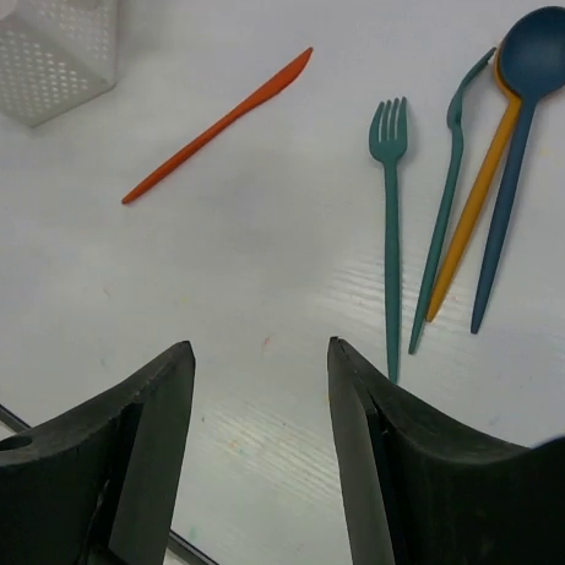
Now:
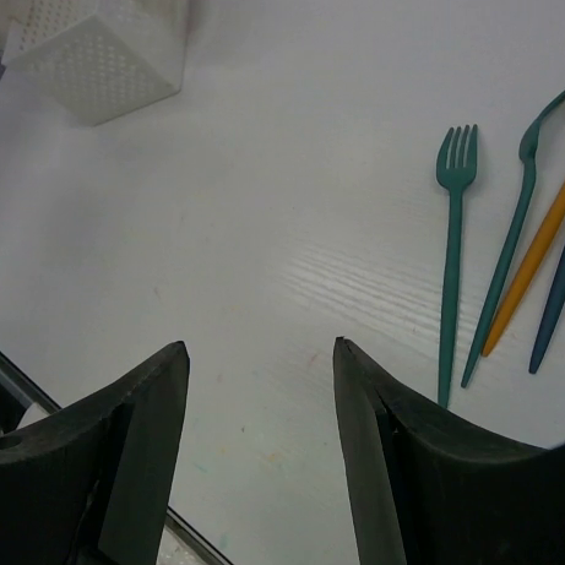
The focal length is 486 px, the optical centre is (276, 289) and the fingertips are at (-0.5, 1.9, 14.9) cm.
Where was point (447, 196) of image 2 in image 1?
[381, 168]
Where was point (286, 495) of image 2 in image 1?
[250, 480]
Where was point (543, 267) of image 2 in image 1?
[477, 230]
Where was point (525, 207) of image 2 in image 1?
[455, 173]
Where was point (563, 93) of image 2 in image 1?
[483, 59]
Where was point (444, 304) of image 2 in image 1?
[386, 275]
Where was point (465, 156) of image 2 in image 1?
[395, 128]
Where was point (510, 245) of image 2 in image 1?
[444, 211]
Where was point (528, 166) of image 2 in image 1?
[456, 132]
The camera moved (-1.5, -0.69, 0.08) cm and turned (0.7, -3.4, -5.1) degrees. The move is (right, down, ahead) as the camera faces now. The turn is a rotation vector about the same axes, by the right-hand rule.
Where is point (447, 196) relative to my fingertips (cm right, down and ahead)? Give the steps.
Same point in image 1: (381, 168)
Lens distortion: small
Without the rotation = (381, 168) rotated by (-0.7, 3.4, 5.1) degrees = (422, 184)
Parallax in x = 422 − 447 = -25 px
Pixels from centre = 422 − 276 = 146 px
Depth = (focal length × move right − pixels from centre × move ahead) / parallax = (486 × (-1.5) − 146 × 0.08) / (-25) = (-729 − 11.68) / (-25) = -740.68 / (-25) = 29.6 cm
Right of the camera = (x − centre x) × depth / focal length = (447 − 276) × 29.6 / 486 = 10.4 cm
Down from the camera = (y − centre y) × depth / focal length = (196 − 289) × 29.6 / 486 = -5.7 cm
Offset = (right, down, depth) − fingertips = (10.4, -5.7, 29.6) − (-0.5, 1.9, 14.9) = (10.9, -7.6, 14.7) cm
Is that point where the fingertips would close? no
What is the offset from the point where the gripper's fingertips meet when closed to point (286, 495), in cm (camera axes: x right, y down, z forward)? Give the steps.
Same point in image 1: (250, 480)
Lens distortion: small
Without the rotation = (250, 480) rotated by (-0.7, 3.4, 5.1) degrees = (262, 485)
Parallax in x = 262 − 286 = -24 px
Pixels from centre = 262 − 276 = -14 px
Depth = (focal length × move right − pixels from centre × move ahead) / parallax = (486 × (-1.5) − (-14) × 0.08) / (-24) = (-729 − (-1.12)) / (-24) = -727.88 / (-24) = 30.3 cm
Right of the camera ≈ 0.6 cm
Down from the camera ≈ 13.0 cm
Offset = (right, down, depth) − fingertips = (0.6, 13.0, 30.3) − (-0.5, 1.9, 14.9) = (1.1, 11.1, 15.4) cm
Is that point where the fingertips would close? no
